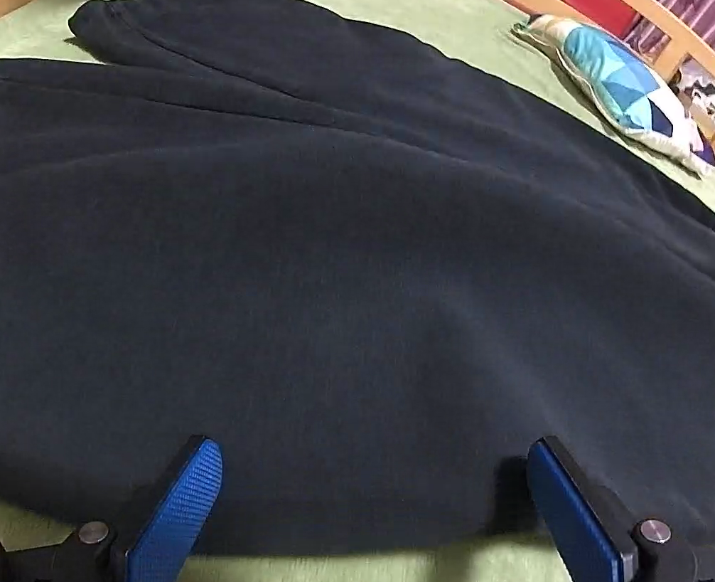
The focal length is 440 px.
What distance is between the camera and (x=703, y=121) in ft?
4.200

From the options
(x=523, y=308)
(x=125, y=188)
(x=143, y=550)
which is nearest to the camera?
(x=143, y=550)

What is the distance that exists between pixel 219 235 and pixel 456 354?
0.092 metres

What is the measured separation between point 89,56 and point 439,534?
0.325 meters

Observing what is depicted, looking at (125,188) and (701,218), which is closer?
(125,188)

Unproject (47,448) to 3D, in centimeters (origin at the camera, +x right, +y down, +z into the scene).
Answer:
(-8.3, 3.9, 8.9)

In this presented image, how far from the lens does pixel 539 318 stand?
7.02 inches

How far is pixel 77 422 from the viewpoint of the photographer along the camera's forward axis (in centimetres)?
9.8

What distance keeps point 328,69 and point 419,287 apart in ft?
0.661

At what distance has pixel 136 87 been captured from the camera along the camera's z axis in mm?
182

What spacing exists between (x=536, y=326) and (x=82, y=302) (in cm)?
17.2

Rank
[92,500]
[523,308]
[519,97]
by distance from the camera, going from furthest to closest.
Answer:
[519,97] → [523,308] → [92,500]

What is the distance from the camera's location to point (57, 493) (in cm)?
8.5

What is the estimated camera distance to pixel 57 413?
9.7 cm

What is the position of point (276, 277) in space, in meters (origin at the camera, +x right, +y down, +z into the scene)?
(-0.027, -0.005, 0.147)

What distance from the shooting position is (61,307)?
0.114 metres

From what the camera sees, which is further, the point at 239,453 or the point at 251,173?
the point at 251,173

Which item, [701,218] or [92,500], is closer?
[92,500]

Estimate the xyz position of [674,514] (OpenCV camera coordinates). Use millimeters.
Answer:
(141, 96, 138)

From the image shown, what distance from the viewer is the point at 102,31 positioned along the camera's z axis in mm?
223

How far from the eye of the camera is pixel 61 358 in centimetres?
10.5

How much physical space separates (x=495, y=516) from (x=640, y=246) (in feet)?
0.620

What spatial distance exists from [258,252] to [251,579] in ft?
0.337
